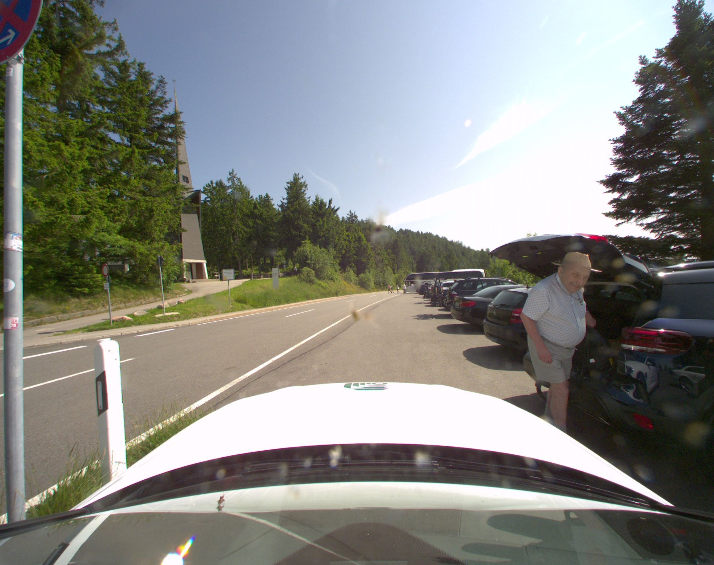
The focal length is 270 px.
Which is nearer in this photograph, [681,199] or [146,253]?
[681,199]

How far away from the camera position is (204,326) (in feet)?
38.6

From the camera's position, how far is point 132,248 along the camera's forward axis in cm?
1777

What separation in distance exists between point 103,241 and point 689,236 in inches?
1079

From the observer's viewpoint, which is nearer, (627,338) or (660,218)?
(627,338)

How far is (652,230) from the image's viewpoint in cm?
1104

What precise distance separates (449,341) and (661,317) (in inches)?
188

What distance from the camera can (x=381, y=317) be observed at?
1160 centimetres

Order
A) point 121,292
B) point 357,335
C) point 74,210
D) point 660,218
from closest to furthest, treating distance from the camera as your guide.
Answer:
point 357,335 → point 660,218 → point 74,210 → point 121,292

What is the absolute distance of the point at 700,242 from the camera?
928 centimetres

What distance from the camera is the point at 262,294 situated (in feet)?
77.8

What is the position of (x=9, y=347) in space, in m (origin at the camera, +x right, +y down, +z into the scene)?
(-11.82, 2.20, 8.95)

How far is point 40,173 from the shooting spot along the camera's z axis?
5.09 ft

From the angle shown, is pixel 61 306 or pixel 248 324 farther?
pixel 61 306

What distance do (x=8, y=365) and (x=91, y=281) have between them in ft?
44.3

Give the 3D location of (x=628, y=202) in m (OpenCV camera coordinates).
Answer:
(10.02, -2.89, 10.03)

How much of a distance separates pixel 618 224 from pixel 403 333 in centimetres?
1147

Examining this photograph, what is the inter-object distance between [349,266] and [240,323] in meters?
58.5

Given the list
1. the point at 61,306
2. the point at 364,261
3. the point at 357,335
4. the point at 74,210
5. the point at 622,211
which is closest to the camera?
the point at 357,335

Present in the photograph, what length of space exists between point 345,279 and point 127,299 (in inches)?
1648

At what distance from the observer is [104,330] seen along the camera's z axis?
1153 centimetres

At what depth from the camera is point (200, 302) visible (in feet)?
61.0

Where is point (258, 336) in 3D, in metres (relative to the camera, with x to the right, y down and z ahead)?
(-3.21, 1.70, 8.30)
